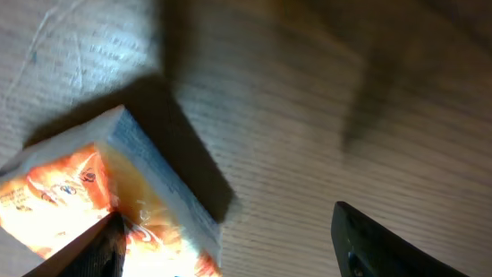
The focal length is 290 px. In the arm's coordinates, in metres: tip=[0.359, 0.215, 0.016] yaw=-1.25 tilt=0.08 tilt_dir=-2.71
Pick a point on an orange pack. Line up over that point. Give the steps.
Orange pack: at (96, 171)
Spot straight below the gripper: (219, 180)
Gap right in the image ≈ -0.035 m
Gap up in the image ≈ 0.024 m
Image right, in the arm's axes = (cos(yaw), sin(yaw)) = (cos(-1.25), sin(-1.25)) = (0.315, -0.949)
Image up, in the arm's axes = (-sin(yaw), cos(yaw)) = (0.949, 0.315)
Move = gap right × image right + gap up × image up = -0.035 × (0.315, -0.949) + 0.024 × (0.949, 0.315) = (0.012, 0.041) m
Target = tip + move = (0.359, 0.215) + (0.012, 0.041) = (0.371, 0.256) m
Distance to move = √(0.012² + 0.041²) = 0.043 m
Lined up before moving (within 0.02 m)? 0.043 ≥ 0.02, so no
